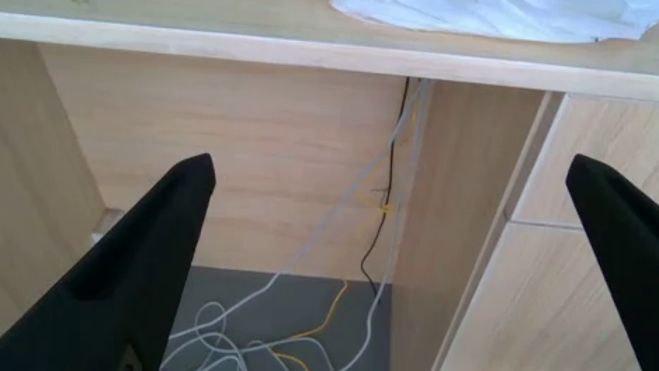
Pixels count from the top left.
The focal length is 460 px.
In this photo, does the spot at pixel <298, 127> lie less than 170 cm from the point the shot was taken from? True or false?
true
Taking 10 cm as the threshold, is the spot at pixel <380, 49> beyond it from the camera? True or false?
true
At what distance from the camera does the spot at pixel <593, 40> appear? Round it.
About 27 cm.
